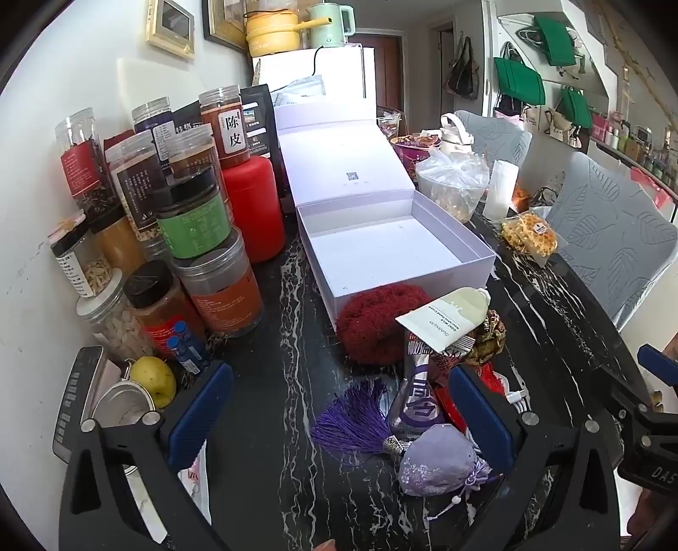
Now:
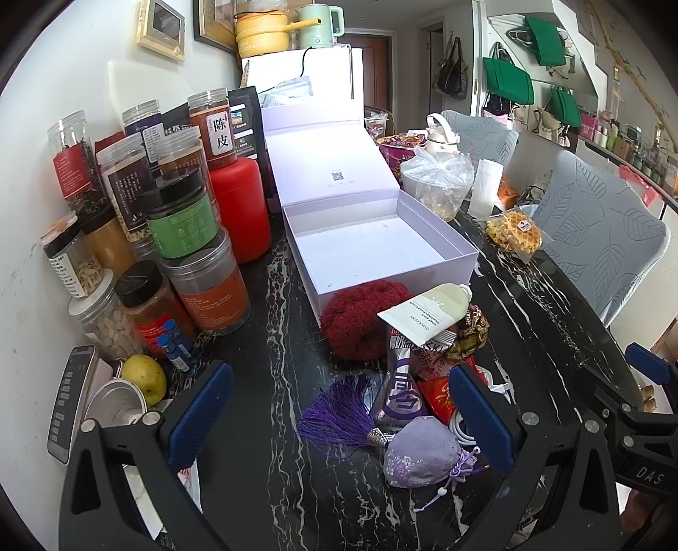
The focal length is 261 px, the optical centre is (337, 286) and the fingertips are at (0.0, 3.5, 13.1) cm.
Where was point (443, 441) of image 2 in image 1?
[459, 449]
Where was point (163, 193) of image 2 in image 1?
[174, 192]
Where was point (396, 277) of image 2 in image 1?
[414, 280]
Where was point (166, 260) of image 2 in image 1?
[177, 261]
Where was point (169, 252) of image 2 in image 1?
[180, 252]
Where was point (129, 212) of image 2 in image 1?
[139, 210]
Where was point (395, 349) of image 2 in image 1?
[413, 354]
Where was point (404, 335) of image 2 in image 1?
[423, 340]
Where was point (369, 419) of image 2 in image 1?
[385, 426]
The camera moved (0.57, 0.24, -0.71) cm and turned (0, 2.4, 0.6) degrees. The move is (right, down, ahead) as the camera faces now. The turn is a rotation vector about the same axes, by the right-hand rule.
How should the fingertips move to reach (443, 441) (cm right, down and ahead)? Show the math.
Match in image 1: (459, 449)
Lens distortion: too large to triangulate
Depth ≈ 16.1 cm
Right of the camera ≈ 8.1 cm
Down from the camera ≈ 11.8 cm
Offset = (right, down, depth) - fingertips = (8.1, 11.8, 16.1) - (0.0, 3.5, 13.1) = (8.1, 8.3, 3.0) cm
Would closing now pinch that exact spot? no
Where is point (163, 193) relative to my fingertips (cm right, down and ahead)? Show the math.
Match in image 1: (174, 192)
Lens distortion: too large to triangulate
Depth ≈ 17.9 cm
Right of the camera ≈ -15.2 cm
Down from the camera ≈ -8.1 cm
Offset = (right, down, depth) - fingertips = (-15.2, -8.1, 17.9) - (0.0, 3.5, 13.1) = (-15.2, -11.6, 4.8) cm
Would closing now pinch that exact spot? no
